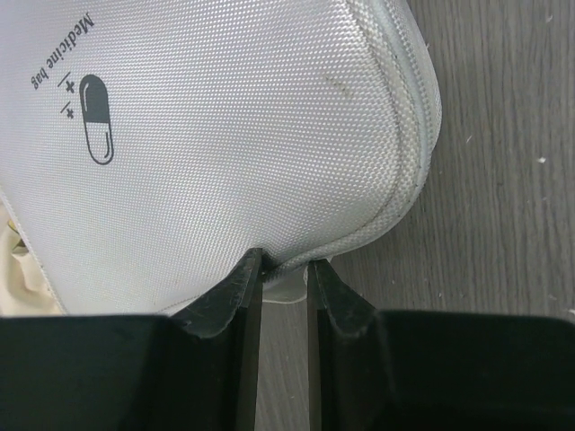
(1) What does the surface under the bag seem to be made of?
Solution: It looks like wood or a wood-grain laminate.
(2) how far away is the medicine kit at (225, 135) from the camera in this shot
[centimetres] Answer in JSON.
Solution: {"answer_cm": 13.7}
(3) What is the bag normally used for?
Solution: Storing and carrying medicines
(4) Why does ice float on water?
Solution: Ice is less dense than liquid water.
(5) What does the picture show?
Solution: A black gripper is at the edge of a whitish fabric bag with a pill design, lying on a grey-brown surface.
